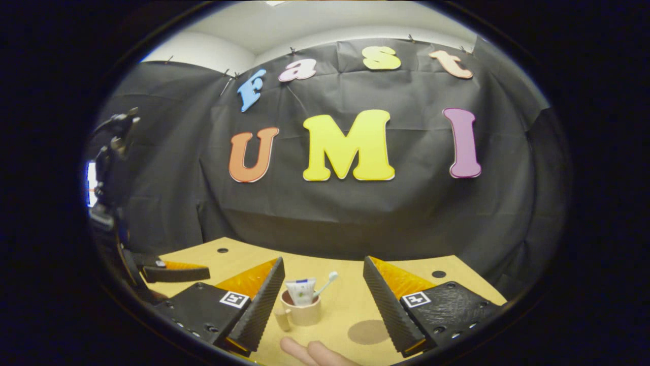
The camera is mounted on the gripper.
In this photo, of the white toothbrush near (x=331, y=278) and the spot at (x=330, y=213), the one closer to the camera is the white toothbrush near (x=331, y=278).
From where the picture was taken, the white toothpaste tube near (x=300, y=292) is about twenty-two centimetres away.
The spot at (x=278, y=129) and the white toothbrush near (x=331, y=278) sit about seventy-one centimetres from each other.
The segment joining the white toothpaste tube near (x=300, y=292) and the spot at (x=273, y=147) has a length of sixty-seven centimetres.
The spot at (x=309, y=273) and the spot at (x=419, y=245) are forty-two centimetres apart.
